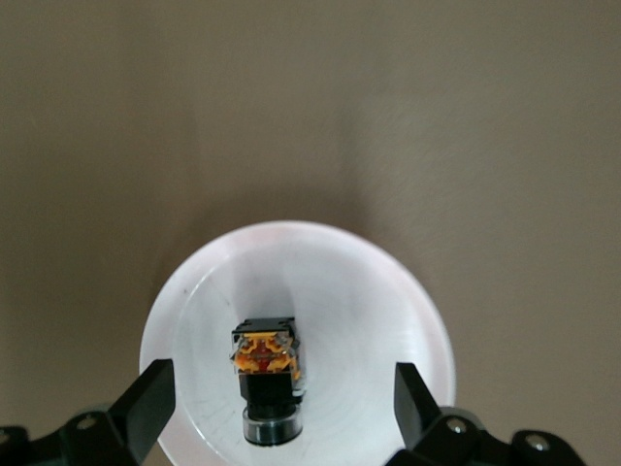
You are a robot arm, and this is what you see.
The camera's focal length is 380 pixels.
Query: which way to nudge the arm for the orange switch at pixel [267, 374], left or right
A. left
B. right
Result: A
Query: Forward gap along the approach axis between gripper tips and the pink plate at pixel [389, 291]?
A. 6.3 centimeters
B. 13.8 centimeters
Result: A
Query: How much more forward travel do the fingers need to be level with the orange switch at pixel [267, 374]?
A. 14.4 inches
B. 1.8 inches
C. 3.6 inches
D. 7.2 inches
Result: B
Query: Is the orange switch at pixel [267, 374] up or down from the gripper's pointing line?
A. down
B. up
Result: A
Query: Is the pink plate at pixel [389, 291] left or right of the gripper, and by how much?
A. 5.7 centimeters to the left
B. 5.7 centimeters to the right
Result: B
